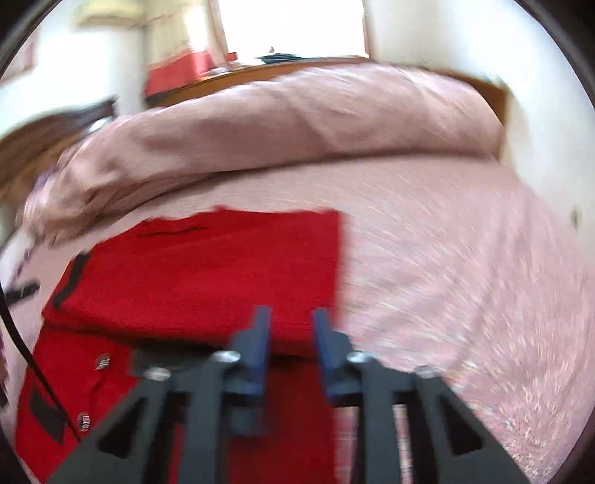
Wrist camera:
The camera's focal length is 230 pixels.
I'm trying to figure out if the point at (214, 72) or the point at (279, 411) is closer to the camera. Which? the point at (279, 411)
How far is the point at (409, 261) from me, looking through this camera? approximately 20.0 cm
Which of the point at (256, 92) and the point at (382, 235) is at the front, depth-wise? the point at (382, 235)
